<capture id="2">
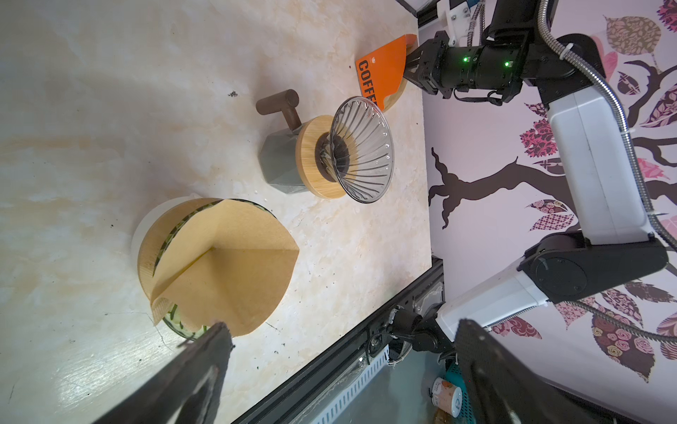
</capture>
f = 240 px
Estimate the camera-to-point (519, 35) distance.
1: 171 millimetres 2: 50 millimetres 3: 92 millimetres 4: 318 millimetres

4

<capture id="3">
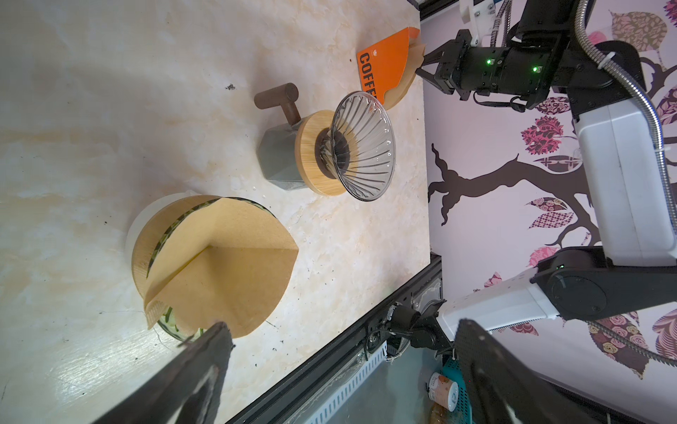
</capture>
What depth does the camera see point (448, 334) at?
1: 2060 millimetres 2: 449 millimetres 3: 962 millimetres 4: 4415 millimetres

2

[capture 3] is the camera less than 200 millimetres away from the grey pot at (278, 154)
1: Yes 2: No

2

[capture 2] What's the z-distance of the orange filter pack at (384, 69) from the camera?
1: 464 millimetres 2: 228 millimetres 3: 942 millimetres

1

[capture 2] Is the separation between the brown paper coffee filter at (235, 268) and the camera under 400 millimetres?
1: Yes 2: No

1

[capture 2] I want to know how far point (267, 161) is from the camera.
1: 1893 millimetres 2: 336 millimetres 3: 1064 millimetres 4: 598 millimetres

2

